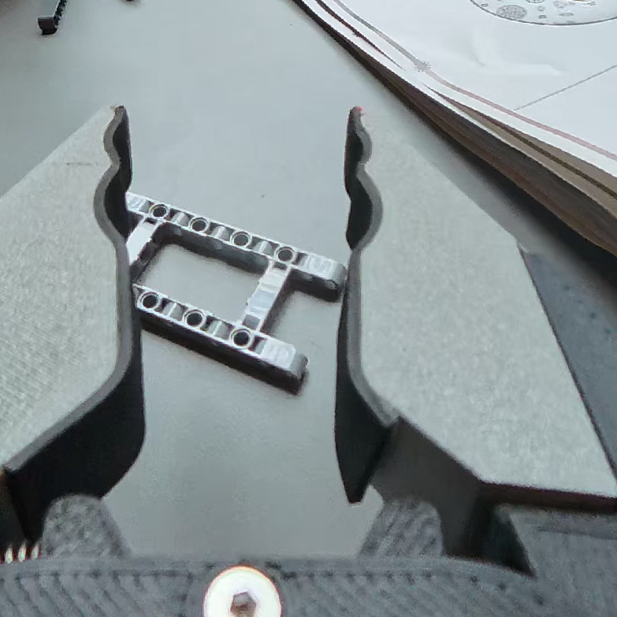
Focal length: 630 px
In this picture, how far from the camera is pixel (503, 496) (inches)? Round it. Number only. 3
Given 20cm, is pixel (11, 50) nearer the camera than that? nope
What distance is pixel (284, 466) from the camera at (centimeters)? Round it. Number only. 18
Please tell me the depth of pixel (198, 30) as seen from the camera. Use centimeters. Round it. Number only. 28
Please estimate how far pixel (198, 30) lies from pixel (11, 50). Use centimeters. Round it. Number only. 9
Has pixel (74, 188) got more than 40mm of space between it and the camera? yep
